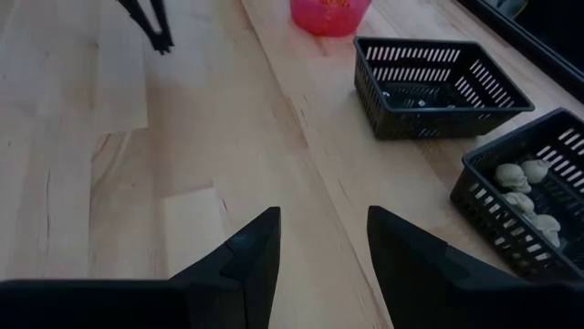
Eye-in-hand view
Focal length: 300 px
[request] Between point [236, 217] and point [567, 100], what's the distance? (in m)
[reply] About 0.454 m, straight-line.
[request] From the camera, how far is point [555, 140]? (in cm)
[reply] 29.0 cm from the camera.
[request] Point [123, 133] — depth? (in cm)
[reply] The camera is 26.5 cm from point [123, 133].
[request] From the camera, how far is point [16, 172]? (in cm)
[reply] Depth: 23.0 cm.
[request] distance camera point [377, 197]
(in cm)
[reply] Somewhere near 26.0 cm.
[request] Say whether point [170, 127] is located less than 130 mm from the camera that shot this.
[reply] no
